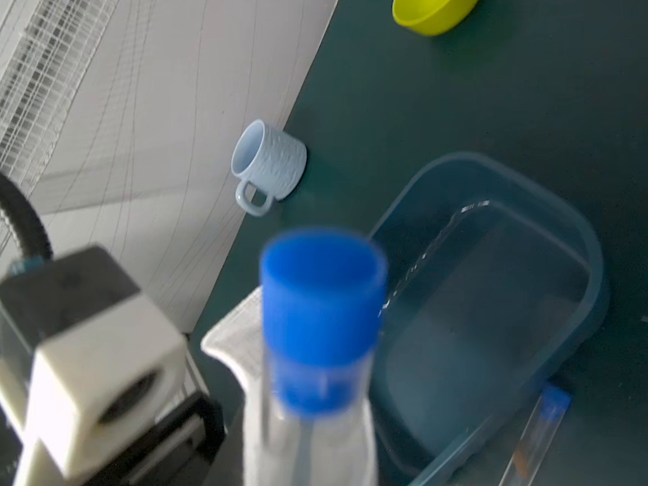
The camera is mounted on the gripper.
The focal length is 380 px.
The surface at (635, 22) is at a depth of 32 cm.
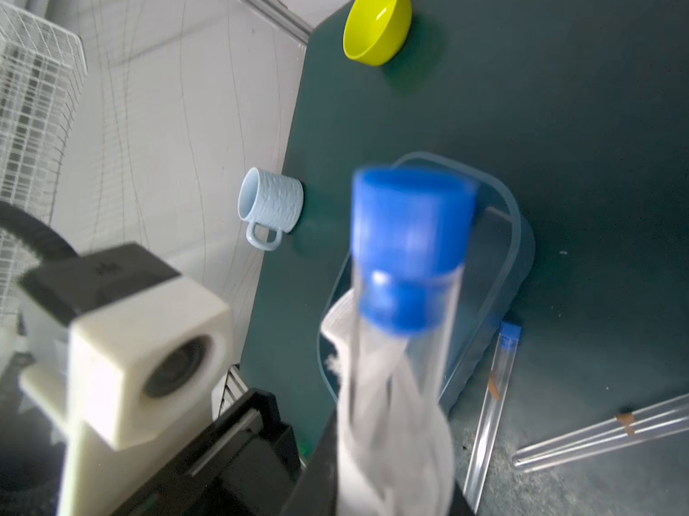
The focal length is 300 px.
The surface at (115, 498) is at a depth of 10 cm.
